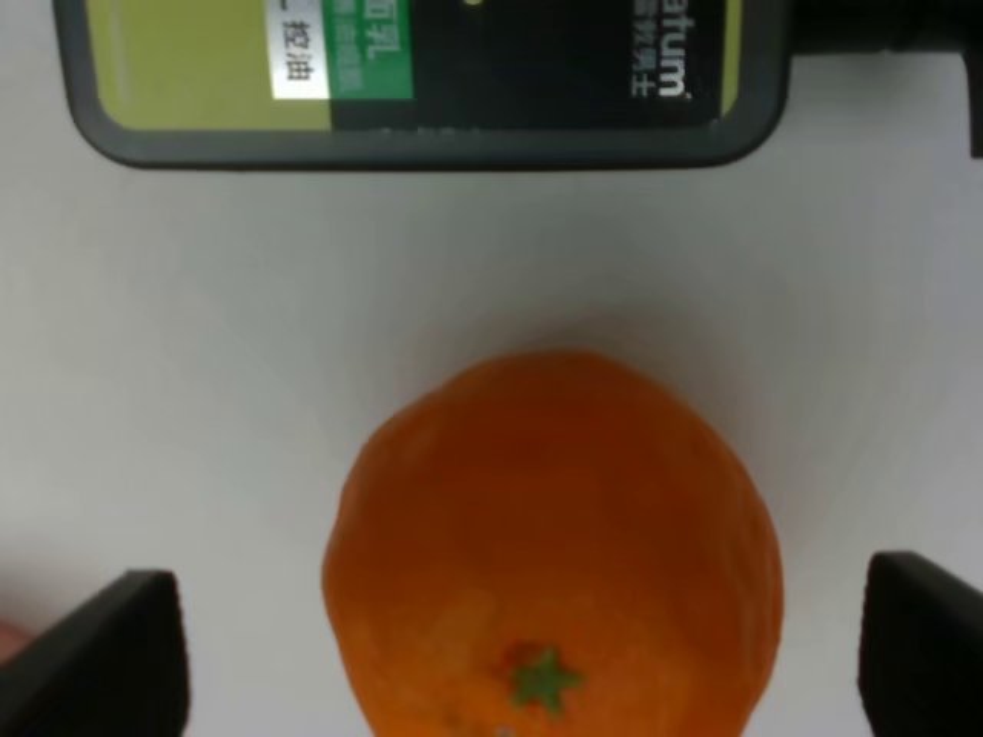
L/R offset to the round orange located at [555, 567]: Right: 0.5 centimetres.
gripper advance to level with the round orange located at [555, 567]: 1.7 centimetres.
